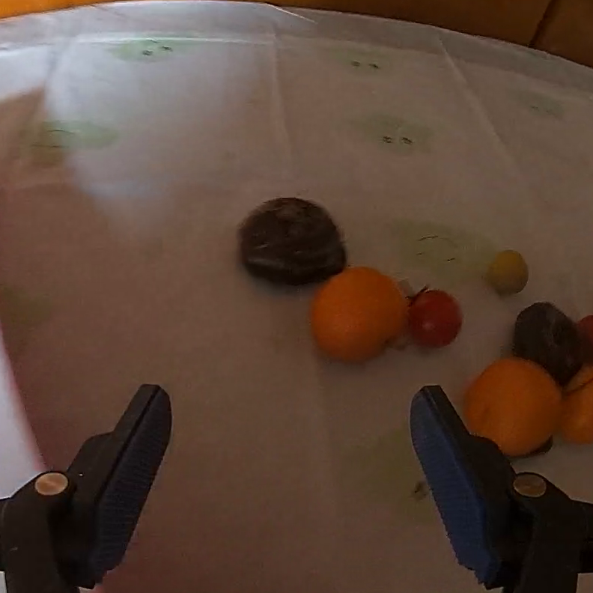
With respect to the red fruit @ (433,317), is the dark brown fruit @ (292,242) on the right or the left as seen in the photo?
(1) left
(2) right
Answer: 1
In camera terms, the target is the dark brown fruit @ (292,242): what left/right, up/down and forward/back move should the orange @ (359,310) make to get there?
(1) 2.5 centimeters to the left, 2.7 centimeters up and 2.7 centimeters forward
(2) 2.5 centimeters to the right, 2.7 centimeters up and 2.7 centimeters forward
(3) 2.5 centimeters to the left, 2.7 centimeters down and 2.7 centimeters forward
(4) 2.5 centimeters to the right, 2.7 centimeters down and 2.7 centimeters forward
Answer: 1
Is the dark brown fruit @ (292,242) too wide to fit in a gripper that opens to 2 centimeters?
(1) Yes
(2) No
Answer: 1
Is the 10 centimeters opening of the gripper too small for the orange @ (359,310)?
(1) Yes
(2) No
Answer: 2
